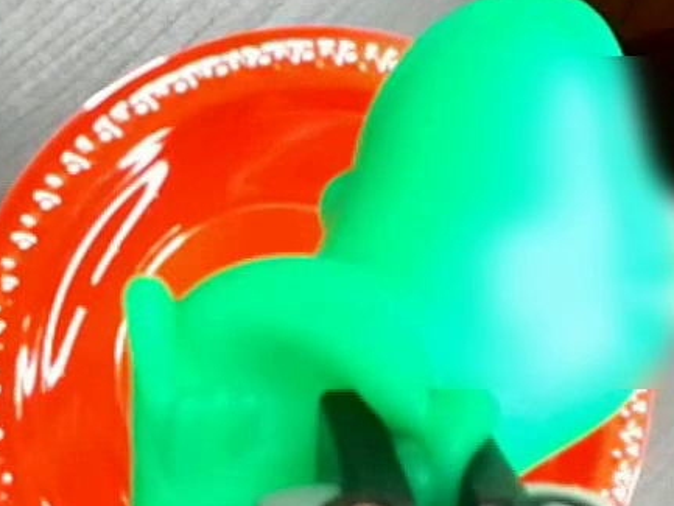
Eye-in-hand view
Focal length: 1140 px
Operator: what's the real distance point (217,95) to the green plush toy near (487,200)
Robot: The distance from point (217,95) to the green plush toy near (487,200) is 11.5 centimeters.
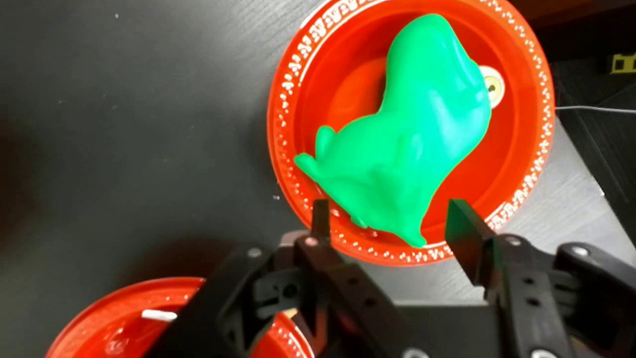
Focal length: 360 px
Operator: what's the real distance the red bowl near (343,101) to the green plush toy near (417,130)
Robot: The distance from the red bowl near (343,101) to the green plush toy near (417,130) is 7.5 centimeters.
